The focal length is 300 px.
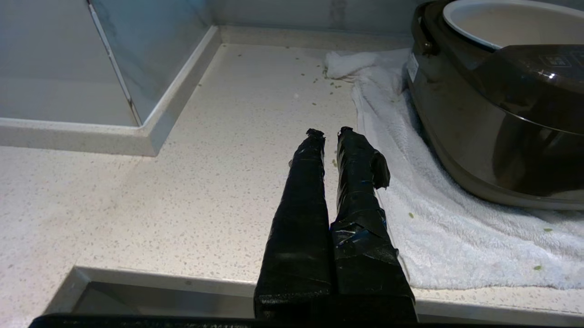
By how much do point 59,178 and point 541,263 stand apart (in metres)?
0.602

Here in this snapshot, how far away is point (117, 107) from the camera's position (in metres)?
0.396

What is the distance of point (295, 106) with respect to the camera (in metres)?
0.539

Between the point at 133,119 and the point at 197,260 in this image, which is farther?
the point at 133,119

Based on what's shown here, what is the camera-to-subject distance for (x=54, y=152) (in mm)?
438

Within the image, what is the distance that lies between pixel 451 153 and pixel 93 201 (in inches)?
17.83

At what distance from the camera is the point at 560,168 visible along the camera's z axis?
29.2cm

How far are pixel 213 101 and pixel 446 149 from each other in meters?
0.386

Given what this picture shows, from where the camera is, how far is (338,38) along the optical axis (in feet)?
2.281

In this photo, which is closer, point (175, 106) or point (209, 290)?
point (209, 290)

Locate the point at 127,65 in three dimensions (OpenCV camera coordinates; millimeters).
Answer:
(-208, -130, 377)

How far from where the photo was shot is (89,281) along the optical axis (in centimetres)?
33.7

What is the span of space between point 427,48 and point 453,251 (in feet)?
0.861

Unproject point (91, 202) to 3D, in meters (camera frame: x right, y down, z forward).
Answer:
(-0.256, 0.043, 0.380)

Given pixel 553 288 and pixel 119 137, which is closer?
pixel 553 288

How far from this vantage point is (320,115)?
20.64 inches

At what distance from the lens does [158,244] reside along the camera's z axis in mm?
344

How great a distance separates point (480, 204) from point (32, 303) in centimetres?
50.3

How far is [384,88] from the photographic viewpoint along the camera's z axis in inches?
22.03

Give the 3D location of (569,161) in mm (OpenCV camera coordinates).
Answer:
(263, -7, 285)

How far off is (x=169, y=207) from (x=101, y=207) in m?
0.084

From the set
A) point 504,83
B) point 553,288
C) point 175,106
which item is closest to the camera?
point 504,83

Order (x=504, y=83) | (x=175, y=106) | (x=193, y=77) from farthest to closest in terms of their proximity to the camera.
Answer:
(x=193, y=77) > (x=175, y=106) > (x=504, y=83)
